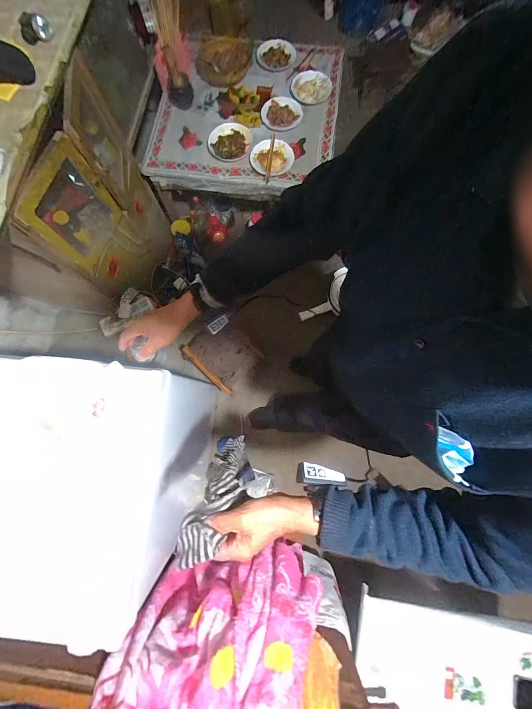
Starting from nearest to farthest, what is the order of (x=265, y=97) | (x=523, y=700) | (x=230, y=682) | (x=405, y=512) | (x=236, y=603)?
(x=405, y=512) < (x=230, y=682) < (x=236, y=603) < (x=523, y=700) < (x=265, y=97)

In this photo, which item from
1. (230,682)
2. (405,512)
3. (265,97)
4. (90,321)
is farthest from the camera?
(90,321)

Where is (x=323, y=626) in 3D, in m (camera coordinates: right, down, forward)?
(0.159, 0.752, 0.818)

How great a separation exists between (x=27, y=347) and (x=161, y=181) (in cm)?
93.9

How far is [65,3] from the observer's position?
729 mm

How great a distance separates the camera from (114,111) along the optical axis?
1069 millimetres

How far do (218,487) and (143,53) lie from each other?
1731mm

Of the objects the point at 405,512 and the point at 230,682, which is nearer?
the point at 405,512

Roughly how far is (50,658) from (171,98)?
1.81 metres

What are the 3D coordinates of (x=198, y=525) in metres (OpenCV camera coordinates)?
(-0.091, 0.229, 0.386)

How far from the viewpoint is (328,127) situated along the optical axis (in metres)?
1.21

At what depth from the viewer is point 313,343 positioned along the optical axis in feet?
4.70

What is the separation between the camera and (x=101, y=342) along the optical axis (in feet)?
4.81

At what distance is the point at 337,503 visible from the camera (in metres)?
0.39

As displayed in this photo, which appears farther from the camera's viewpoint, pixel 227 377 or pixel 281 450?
pixel 281 450

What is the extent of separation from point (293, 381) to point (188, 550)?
106.6cm

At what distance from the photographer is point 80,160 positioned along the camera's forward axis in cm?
78.5

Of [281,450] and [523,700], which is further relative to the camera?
[281,450]

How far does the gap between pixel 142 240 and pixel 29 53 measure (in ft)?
1.91

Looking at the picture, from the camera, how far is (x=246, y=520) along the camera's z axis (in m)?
0.38

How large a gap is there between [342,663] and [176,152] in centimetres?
174.3

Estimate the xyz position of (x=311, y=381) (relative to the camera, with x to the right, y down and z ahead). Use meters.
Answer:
(0.224, 0.132, 1.421)

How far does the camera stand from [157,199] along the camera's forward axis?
4.318ft
